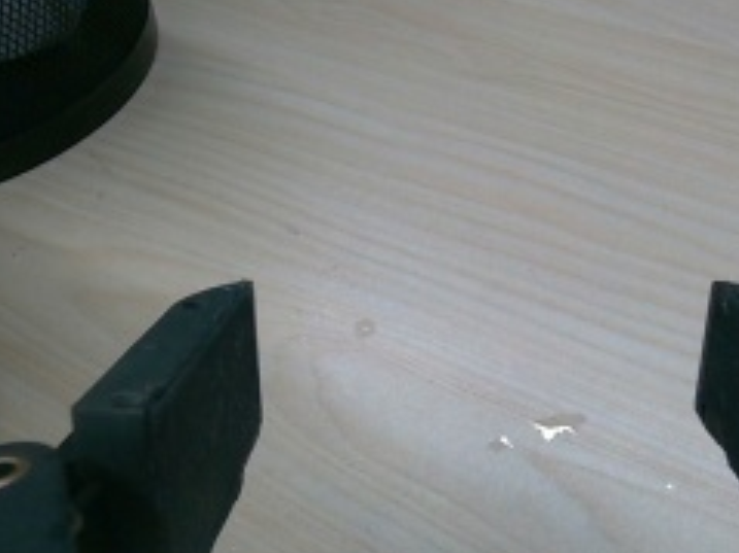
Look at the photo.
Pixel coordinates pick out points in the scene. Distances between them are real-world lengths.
Compute the norm of the vector from the point at (217, 298) to the point at (521, 4). 11.2 inches
From the camera, how far is the point at (217, 298)? 3.7 inches
Is the point at (632, 508) nearer than 10 inches to the camera or not? yes
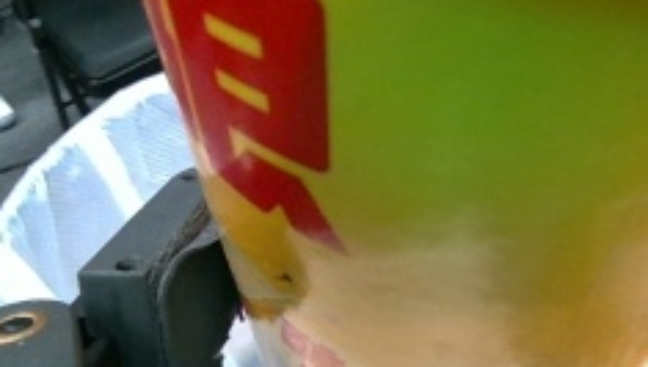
Compute the norm of the vector from the point at (346, 31) to the point at (420, 53). 0.2 inches
From the camera, how far is the point at (420, 53)? 1.5 inches
Is the point at (346, 31) nearer than 3.2 inches to the camera or not? yes
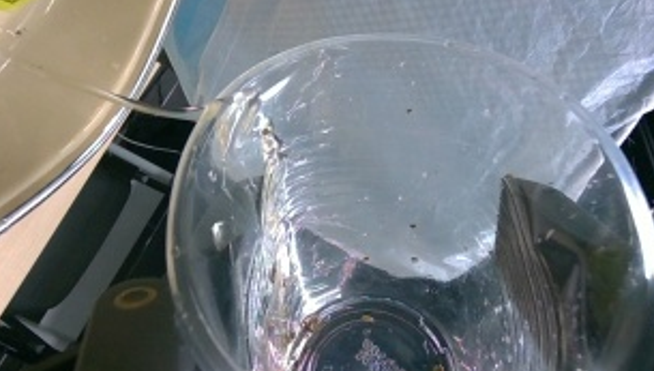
Compute the norm of the vector from the point at (269, 1) to the point at (1, 230). 4.1 inches
From the camera, how far is the point at (1, 230)? 4.0 inches
Is the point at (86, 213) nearer than 20 inches to the camera or not? no
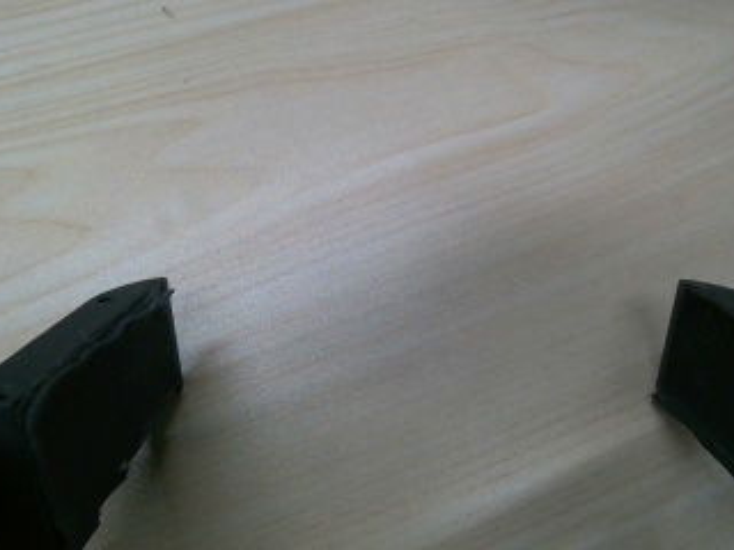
Compute the norm of the vector from the point at (606, 303) to the point at (170, 253). 3.8 inches
From the camera, how far is the point at (381, 276)? 4.3 inches
Is the point at (606, 303) nearer than 3 inches to the camera or not? no
